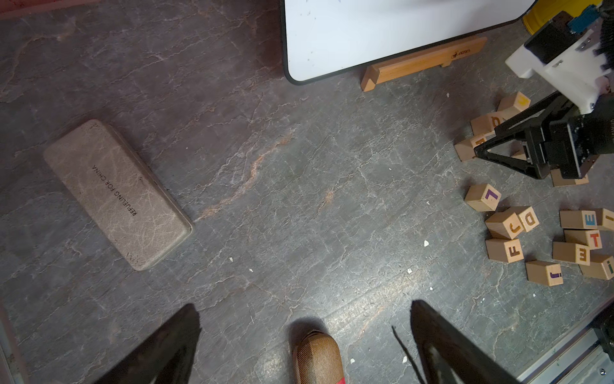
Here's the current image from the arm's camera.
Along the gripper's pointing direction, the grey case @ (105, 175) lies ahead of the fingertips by 16 centimetres.
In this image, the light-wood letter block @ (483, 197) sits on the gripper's right.
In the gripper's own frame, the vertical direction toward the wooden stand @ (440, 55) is up.
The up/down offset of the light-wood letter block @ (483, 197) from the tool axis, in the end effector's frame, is 7 centimetres down.
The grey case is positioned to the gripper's left.
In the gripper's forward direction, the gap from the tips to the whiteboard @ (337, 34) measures 22 centimetres.
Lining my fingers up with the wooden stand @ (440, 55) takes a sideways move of 19 centimetres right.
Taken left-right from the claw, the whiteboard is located 4 centimetres right.
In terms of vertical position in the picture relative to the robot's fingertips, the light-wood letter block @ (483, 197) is further up.
